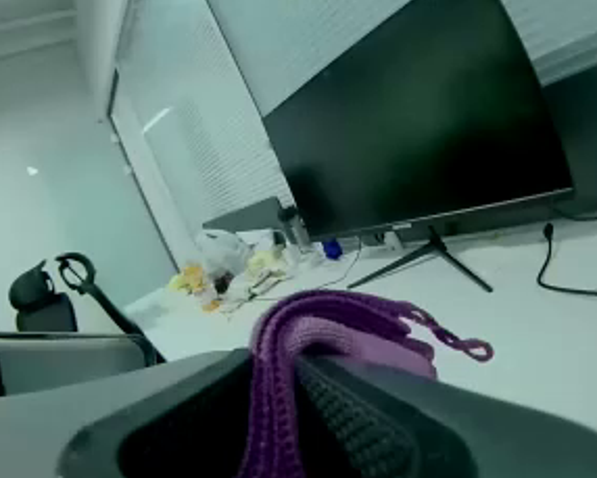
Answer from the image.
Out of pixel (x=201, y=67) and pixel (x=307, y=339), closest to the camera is pixel (x=307, y=339).
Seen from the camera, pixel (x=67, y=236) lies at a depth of 2.51 metres.
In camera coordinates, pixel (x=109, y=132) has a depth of 2.66 metres.
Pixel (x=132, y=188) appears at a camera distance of 2.78 metres.
